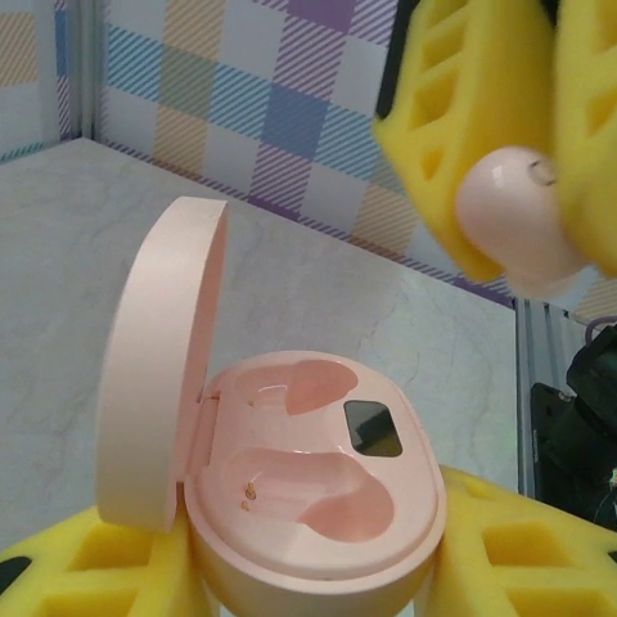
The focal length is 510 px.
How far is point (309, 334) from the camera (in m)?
0.54
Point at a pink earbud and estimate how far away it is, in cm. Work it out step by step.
Location: (507, 206)
Endpoints: (472, 241), (558, 211)
Span in pixels = sqrt((558 - 472)^2 + (241 - 211)^2) = 91 px
True span ≈ 1.2 cm
Distance from the camera = focal length * true span / span in pixels = 510 * 1.2 / 91 = 6.7 cm
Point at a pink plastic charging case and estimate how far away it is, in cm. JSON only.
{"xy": [301, 456], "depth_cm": 7.9}
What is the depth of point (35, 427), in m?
0.37
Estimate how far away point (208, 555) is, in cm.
6.4
